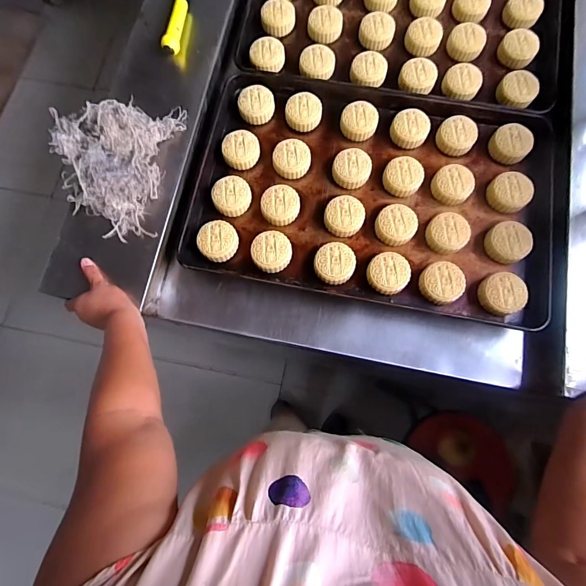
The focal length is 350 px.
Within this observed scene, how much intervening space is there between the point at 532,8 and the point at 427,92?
26.4cm

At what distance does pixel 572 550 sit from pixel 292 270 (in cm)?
48.4

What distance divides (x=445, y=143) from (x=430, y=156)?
0.032 meters

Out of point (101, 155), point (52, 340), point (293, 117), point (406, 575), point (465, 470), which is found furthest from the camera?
point (52, 340)

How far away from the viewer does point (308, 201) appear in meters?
0.626

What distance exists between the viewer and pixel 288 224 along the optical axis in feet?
2.012

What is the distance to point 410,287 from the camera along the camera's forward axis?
1.900 feet

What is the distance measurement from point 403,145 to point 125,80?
0.536m

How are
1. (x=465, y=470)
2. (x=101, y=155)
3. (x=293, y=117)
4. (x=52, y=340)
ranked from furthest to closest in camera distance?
(x=52, y=340) > (x=465, y=470) > (x=293, y=117) > (x=101, y=155)

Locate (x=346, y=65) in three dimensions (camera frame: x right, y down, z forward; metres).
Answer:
(0.105, -0.446, 0.691)

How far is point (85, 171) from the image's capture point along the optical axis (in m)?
0.559

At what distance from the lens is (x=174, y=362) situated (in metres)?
1.336

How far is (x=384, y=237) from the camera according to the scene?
23.20 inches

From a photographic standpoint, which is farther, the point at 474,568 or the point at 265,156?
the point at 265,156

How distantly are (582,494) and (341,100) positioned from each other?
2.242 ft

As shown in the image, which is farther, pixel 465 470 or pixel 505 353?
pixel 465 470

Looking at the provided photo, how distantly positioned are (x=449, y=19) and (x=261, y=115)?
0.434 meters

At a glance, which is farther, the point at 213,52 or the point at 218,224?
the point at 213,52

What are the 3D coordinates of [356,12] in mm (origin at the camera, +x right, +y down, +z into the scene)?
(127, -565, 710)

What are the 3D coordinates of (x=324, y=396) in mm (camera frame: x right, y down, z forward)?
(126, 411, 1396)

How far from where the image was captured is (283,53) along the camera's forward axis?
0.677m

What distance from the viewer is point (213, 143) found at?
64.4 cm

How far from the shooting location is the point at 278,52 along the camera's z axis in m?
0.672
